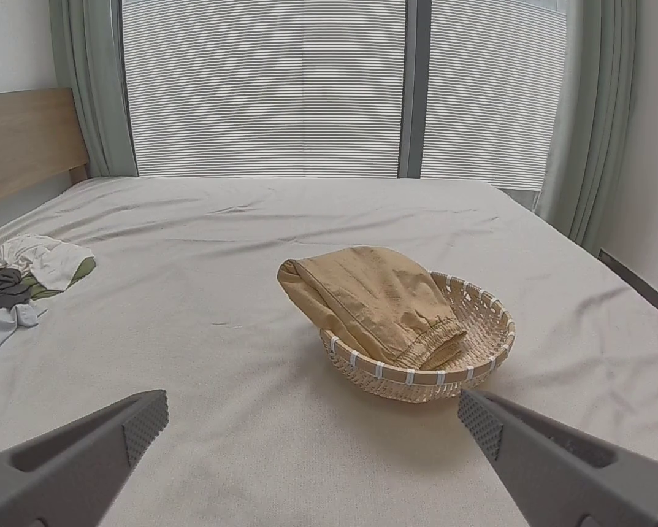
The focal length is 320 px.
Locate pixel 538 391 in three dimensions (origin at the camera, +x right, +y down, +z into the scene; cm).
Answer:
(28.5, 17.8, 37.8)

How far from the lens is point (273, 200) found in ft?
3.464

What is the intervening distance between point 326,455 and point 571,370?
0.377m

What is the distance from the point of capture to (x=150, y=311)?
525mm

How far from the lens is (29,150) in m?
0.923

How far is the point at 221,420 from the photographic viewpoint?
35.4cm

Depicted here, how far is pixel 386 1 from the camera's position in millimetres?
1136

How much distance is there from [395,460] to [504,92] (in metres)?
1.507

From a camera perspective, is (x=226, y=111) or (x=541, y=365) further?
(x=226, y=111)

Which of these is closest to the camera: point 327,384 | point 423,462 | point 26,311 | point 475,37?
point 423,462

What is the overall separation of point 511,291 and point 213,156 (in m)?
1.376

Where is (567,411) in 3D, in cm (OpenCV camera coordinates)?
(31.2, 19.8, 34.3)

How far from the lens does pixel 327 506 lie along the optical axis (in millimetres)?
272

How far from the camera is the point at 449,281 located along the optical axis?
51.8cm

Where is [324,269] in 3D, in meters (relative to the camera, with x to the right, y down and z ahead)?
(-0.007, 0.008, 0.454)

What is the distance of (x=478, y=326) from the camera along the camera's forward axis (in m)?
0.466

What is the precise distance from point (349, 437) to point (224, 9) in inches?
63.47

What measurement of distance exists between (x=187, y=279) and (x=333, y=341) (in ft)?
1.296

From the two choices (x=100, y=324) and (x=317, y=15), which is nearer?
(x=100, y=324)

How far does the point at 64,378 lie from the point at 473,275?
2.505 ft

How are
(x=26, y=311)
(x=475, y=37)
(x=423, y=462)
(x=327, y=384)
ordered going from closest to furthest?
1. (x=423, y=462)
2. (x=327, y=384)
3. (x=26, y=311)
4. (x=475, y=37)

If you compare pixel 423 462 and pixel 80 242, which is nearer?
pixel 423 462

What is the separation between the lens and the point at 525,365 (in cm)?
42.1
